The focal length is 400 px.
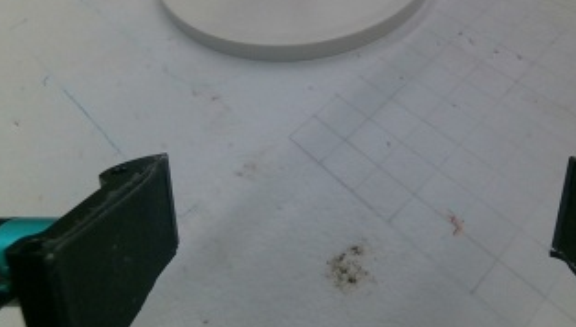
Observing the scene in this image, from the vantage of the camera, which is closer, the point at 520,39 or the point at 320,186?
the point at 320,186

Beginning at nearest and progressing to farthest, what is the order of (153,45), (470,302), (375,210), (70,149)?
1. (470,302)
2. (375,210)
3. (70,149)
4. (153,45)

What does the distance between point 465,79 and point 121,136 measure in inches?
8.14

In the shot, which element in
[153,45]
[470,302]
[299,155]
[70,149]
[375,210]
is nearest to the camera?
[470,302]

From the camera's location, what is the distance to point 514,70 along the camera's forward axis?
22.8 cm

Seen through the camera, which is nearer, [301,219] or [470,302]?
[470,302]

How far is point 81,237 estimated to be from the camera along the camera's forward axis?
0.067 metres

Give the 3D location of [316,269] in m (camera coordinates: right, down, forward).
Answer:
(0.014, 0.049, 0.189)

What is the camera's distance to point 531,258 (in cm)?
17.6

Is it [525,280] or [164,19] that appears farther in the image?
[164,19]

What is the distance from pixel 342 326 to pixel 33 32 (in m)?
0.295

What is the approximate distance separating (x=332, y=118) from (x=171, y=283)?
0.394ft

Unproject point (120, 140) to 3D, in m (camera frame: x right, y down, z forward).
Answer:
(-0.097, -0.014, 0.242)

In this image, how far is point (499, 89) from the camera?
22.3 centimetres

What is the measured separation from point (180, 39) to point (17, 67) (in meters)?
0.112

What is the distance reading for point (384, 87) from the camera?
23.5 cm

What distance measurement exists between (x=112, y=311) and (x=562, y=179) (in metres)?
0.208

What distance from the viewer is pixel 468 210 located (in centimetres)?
19.1

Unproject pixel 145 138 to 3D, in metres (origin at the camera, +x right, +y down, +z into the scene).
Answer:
(-0.082, -0.015, 0.240)

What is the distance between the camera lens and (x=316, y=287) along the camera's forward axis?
0.184m

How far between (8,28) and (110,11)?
7.6cm

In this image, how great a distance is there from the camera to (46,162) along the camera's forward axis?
24.1 centimetres

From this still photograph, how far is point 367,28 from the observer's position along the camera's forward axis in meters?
0.246
